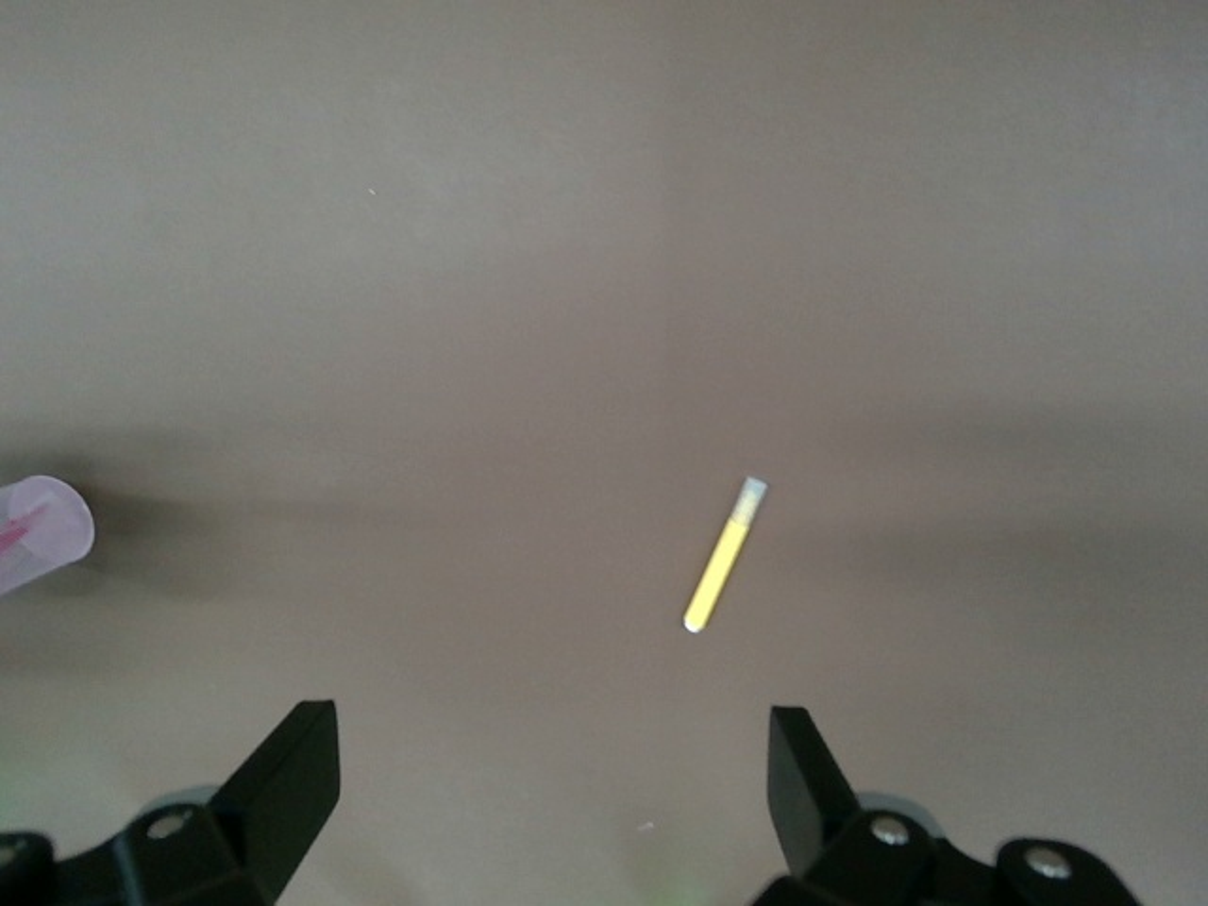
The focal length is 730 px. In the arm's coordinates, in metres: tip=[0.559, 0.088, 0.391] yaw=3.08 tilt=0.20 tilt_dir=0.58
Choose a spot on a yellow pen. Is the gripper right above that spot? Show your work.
Yellow pen: pixel (752, 491)
Going straight down, the gripper lands at: (672, 413)
Offset right in the picture ≈ 0.060 m
Offset up in the picture ≈ -0.058 m
Picture right, in the arm's axes = (cos(yaw), sin(yaw)) = (cos(3.08), sin(3.08)) = (-0.998, 0.062)
Picture up, in the arm's axes = (-sin(yaw), cos(yaw)) = (-0.062, -0.998)
Move = offset right · picture right + offset up · picture up = 0.060 · (-0.998, 0.062) + (-0.058) · (-0.062, -0.998) = (-0.056, 0.062) m
Target = tip + move = (0.559, 0.088) + (-0.056, 0.062) = (0.503, 0.150) m
Distance to move = √((-0.056)² + 0.062²) = 0.084 m
Lined up (within 0.02 m)? 0.084 ≥ 0.02, so no
